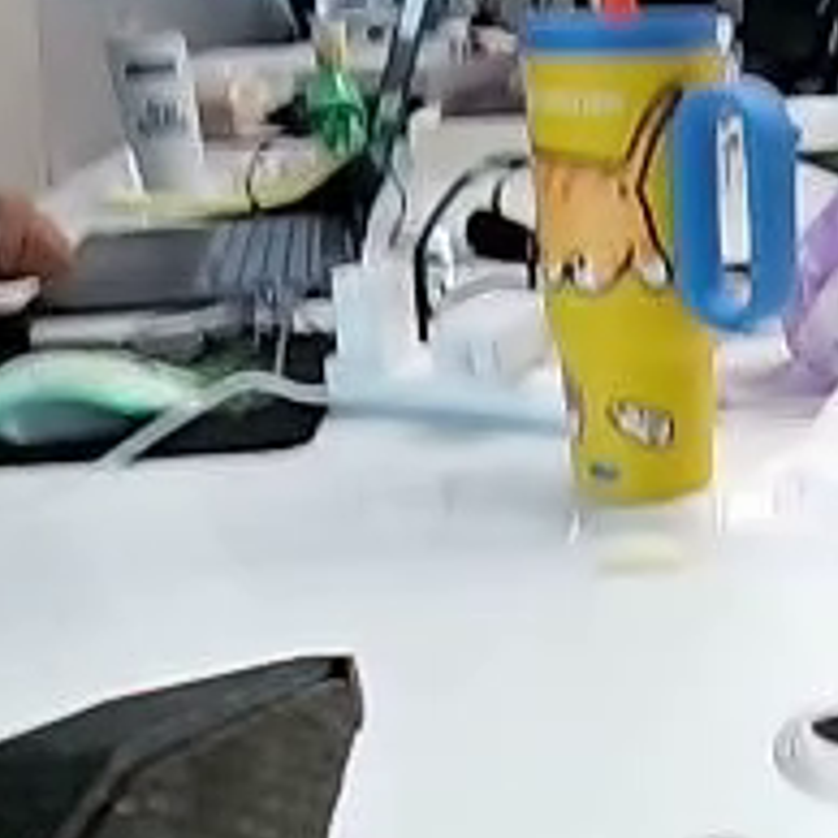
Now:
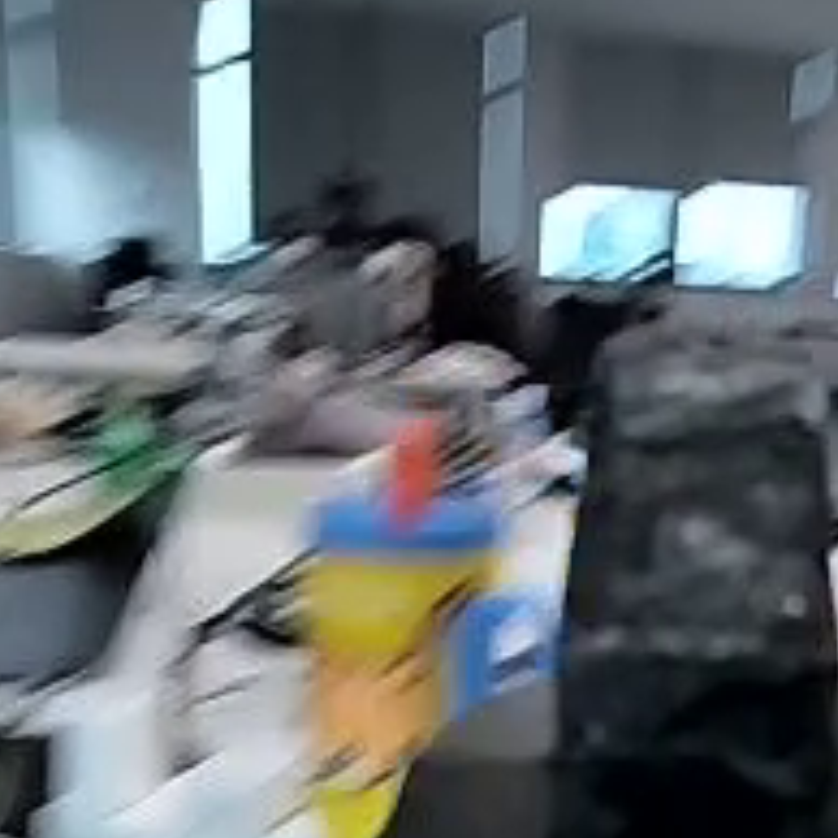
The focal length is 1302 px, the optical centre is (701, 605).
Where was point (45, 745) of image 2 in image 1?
[311, 333]
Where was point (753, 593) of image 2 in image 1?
moved
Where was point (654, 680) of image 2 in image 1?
moved
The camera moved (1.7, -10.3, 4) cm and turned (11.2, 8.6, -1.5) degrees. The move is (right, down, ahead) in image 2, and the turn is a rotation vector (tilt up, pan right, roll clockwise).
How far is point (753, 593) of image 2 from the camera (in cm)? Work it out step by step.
Same point in image 1: it moved, so can't triangulate
Depth by eye ≈ 6.8 cm
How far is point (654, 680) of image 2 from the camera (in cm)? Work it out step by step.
Same point in image 1: it moved, so can't triangulate
Depth by eye ≈ 6.6 cm
